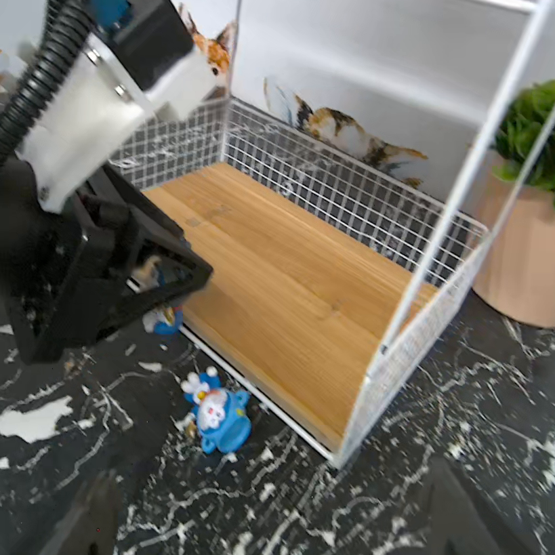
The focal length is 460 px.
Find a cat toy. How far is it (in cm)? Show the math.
Position in the image: (217, 403)
Opposite edges: (194, 418), (248, 400)
Size in the image = sqrt((248 - 194)**2 + (418 - 400)**2) = 57 px
Physical size ~ 3.3 cm
Distance from the camera = focal length * physical size / size in the image = 460 * 3.3 / 57 = 26.6 cm
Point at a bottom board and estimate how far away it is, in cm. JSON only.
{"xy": [293, 307], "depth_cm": 36.3}
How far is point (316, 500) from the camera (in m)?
0.261
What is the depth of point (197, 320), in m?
0.335
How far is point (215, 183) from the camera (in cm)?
49.4
